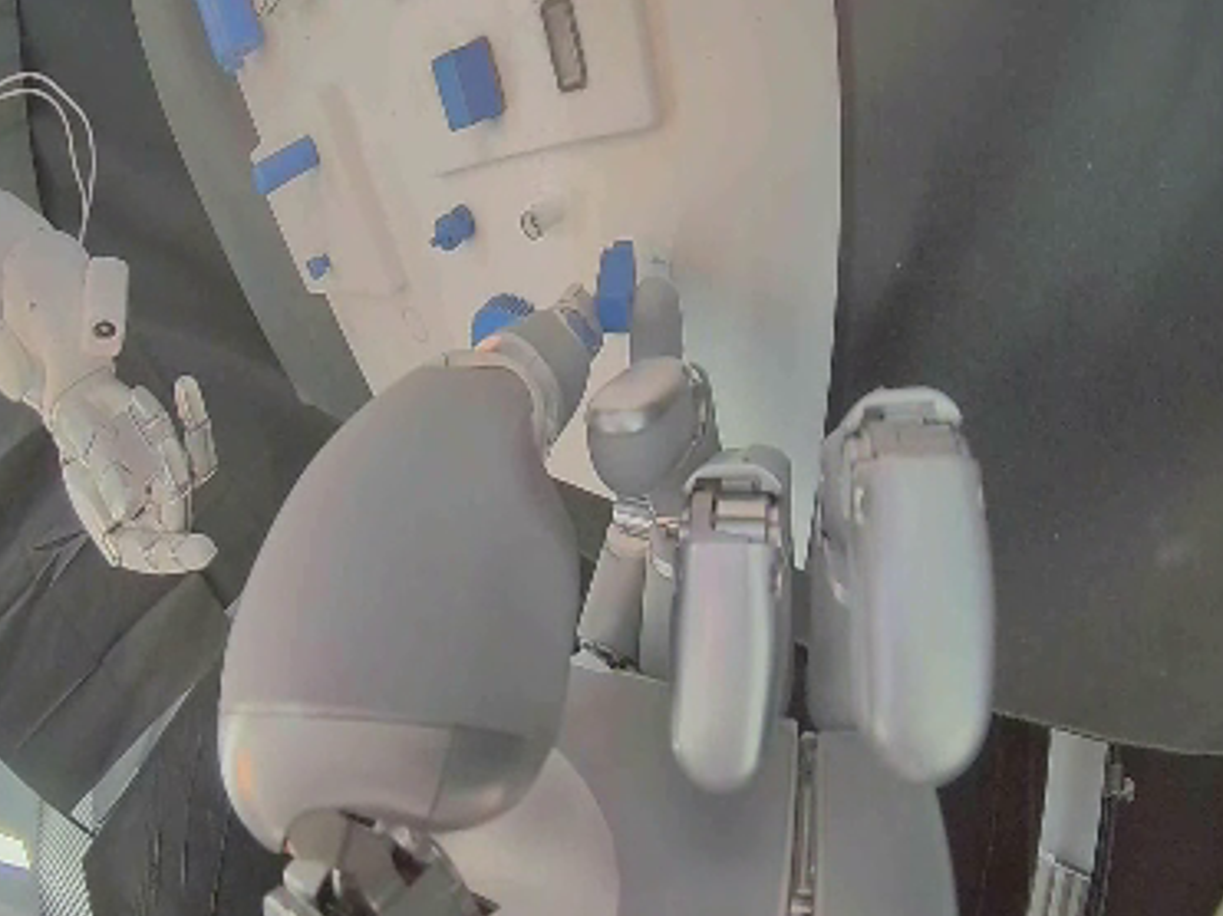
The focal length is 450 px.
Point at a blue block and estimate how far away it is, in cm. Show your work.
Position in the image: (469, 77)
Endpoints: (458, 47), (478, 120)
Size in the image = √((478 - 458)² + (120 - 47)²) = 76 px
Actual size ≈ 2.1 cm
Depth = focal length · actual size / size in the image = 450 · 2.1 / 76 = 12.4 cm
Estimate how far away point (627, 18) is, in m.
0.105
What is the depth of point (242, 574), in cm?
101.7
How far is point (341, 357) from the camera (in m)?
0.426
